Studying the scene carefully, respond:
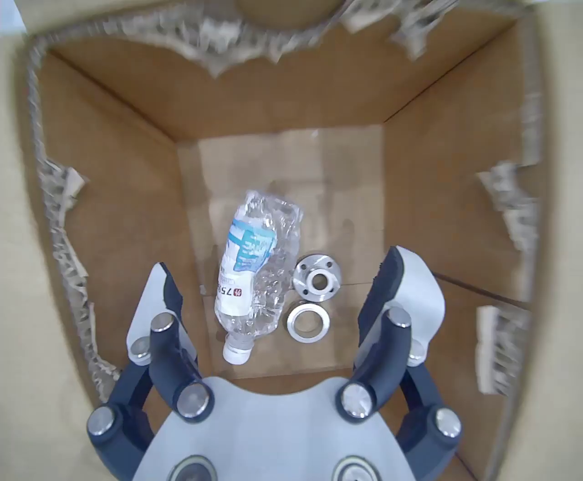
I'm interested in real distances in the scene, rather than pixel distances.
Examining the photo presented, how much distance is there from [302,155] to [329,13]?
14.7 centimetres

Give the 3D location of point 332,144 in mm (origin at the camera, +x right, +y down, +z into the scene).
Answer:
(50, -103, 237)

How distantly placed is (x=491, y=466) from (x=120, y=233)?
28.5 centimetres

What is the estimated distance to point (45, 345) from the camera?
0.094 meters

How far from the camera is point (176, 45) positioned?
3.93 inches

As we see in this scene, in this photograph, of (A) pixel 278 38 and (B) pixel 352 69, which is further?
(B) pixel 352 69

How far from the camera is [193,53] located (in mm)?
105

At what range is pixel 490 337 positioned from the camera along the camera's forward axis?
0.420 feet

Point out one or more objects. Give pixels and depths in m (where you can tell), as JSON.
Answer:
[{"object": "box", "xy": [460, 191], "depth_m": 0.144}, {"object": "flanged metal disc", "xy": [317, 278], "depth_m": 0.257}, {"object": "plain metal ring", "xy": [308, 322]}, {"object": "crushed plastic bottle", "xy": [255, 273], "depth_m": 0.199}]

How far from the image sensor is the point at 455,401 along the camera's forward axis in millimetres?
161

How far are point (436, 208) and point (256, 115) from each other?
16.7 cm

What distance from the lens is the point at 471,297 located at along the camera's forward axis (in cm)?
14.3

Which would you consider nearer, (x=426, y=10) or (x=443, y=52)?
(x=426, y=10)

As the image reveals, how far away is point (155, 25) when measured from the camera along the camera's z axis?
0.087 meters

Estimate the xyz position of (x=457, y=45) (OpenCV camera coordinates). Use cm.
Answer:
(9.6, -11.0, 11.1)

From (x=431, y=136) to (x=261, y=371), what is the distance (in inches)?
11.87

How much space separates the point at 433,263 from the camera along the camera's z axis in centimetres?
17.7

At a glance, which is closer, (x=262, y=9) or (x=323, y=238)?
(x=262, y=9)
